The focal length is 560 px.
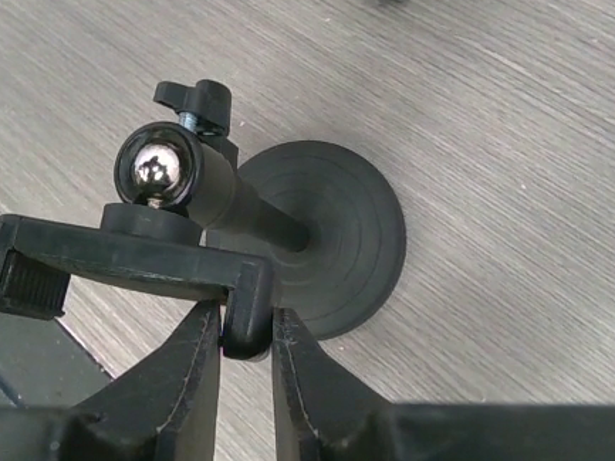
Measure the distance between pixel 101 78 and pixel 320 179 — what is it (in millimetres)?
169

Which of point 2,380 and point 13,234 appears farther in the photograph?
point 2,380

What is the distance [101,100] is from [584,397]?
0.327 m

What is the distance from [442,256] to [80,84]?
258 mm

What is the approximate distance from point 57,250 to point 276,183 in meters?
0.190

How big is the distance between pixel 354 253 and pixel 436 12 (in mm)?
142

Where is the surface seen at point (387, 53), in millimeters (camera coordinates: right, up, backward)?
(44, 99, -321)

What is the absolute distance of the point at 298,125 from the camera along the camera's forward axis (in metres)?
0.326

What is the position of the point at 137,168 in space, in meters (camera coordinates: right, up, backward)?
(-0.044, 0.016, -0.142)

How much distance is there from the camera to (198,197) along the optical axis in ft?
0.473

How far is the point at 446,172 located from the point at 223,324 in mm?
205

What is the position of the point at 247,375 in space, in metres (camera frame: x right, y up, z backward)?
(-0.034, -0.083, -0.313)

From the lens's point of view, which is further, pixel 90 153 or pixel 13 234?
pixel 90 153

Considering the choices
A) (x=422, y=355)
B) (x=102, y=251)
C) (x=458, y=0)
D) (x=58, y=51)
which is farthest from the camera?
(x=58, y=51)

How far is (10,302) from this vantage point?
129 mm

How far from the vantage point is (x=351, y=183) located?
1.001ft

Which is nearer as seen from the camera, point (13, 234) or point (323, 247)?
point (13, 234)

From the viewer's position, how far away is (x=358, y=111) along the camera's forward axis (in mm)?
320

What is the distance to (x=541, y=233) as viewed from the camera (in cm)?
29.1

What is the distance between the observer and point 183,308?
327 mm

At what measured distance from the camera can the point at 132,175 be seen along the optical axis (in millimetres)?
142

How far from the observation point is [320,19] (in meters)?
0.332

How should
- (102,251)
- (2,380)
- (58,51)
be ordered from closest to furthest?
1. (102,251)
2. (2,380)
3. (58,51)
